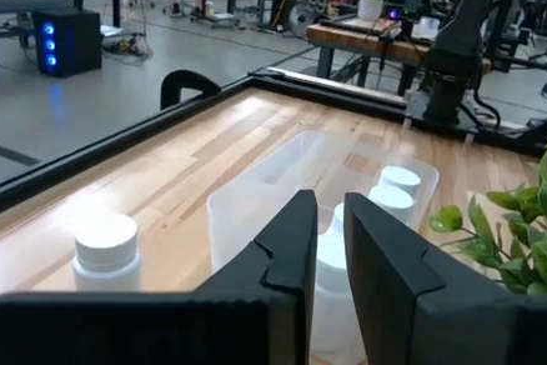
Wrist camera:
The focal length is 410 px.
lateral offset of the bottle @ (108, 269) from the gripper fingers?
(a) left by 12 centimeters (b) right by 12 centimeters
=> (a) left by 12 centimeters
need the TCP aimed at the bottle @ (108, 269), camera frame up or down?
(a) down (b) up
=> (a) down
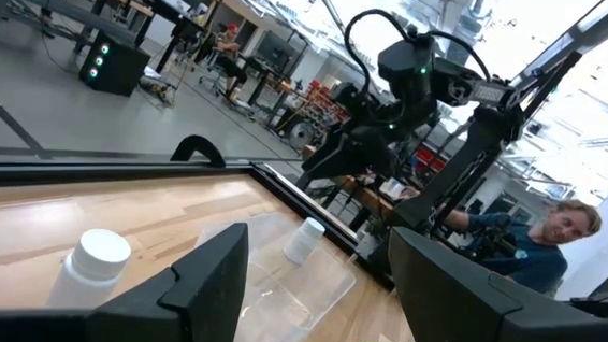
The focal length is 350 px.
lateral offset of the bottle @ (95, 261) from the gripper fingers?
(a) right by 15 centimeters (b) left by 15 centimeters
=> (b) left by 15 centimeters
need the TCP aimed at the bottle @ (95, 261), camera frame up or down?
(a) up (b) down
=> (b) down
